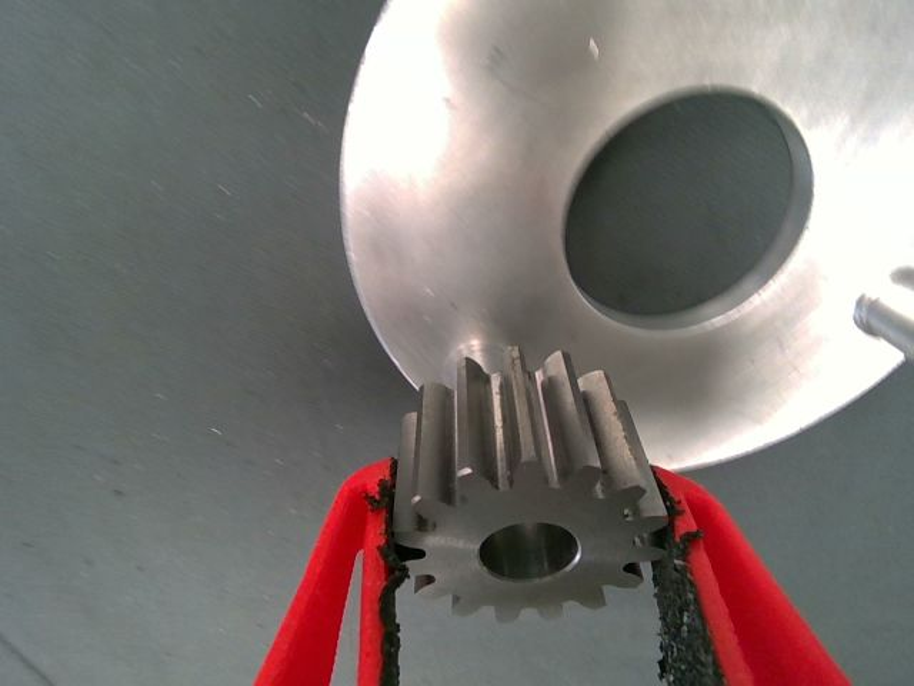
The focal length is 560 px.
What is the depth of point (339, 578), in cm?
7.3
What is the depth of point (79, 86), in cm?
10.1
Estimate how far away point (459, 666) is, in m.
0.20
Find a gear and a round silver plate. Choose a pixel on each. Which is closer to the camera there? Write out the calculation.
Gear: at (529, 506), depth ≈ 7.8 cm
Round silver plate: at (483, 106), depth ≈ 10.2 cm
Compare the depths: 7.8 < 10.2
Answer: gear
